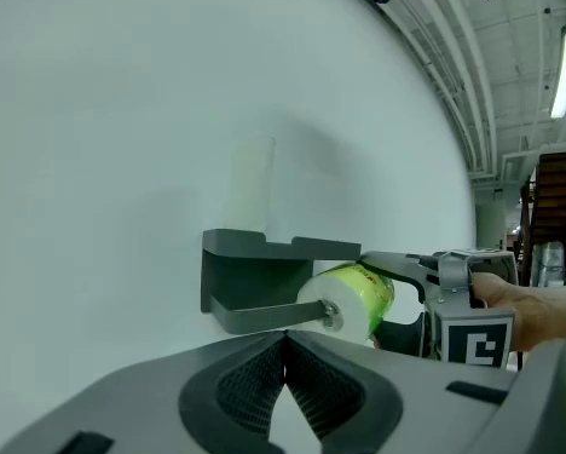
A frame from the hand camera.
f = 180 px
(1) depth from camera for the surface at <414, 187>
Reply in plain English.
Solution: The distance from the camera to the surface at <414, 187> is 51.9 centimetres.
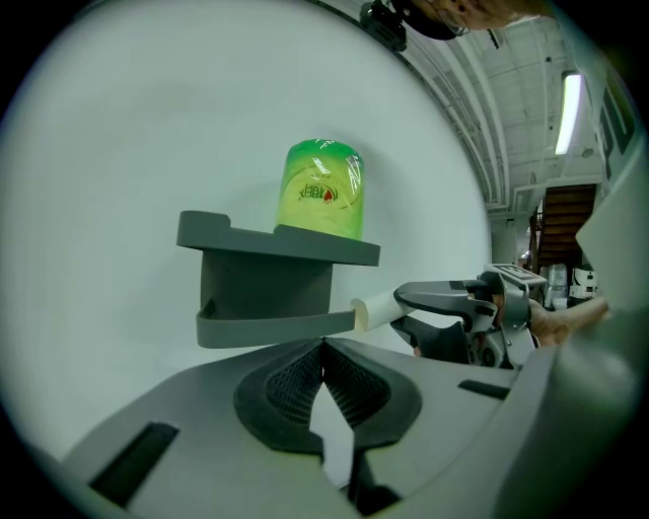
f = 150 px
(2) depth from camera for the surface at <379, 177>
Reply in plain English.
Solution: The distance from the camera to the surface at <379, 177> is 27.5 centimetres.
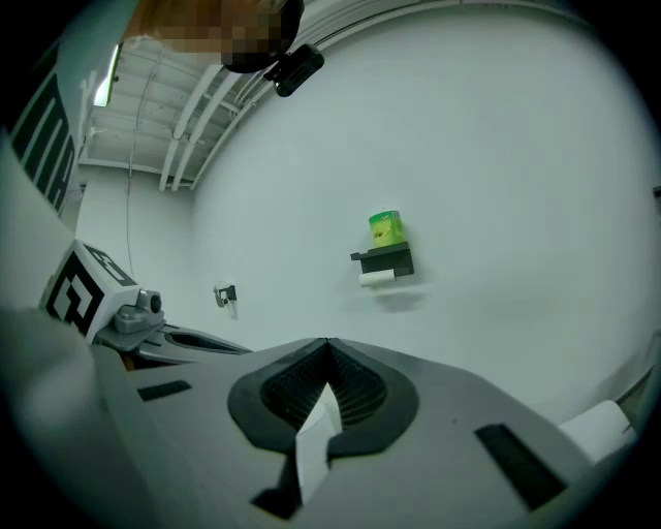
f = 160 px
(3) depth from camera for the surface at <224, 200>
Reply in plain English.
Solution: The distance from the camera to the surface at <224, 200> is 111.2 centimetres.
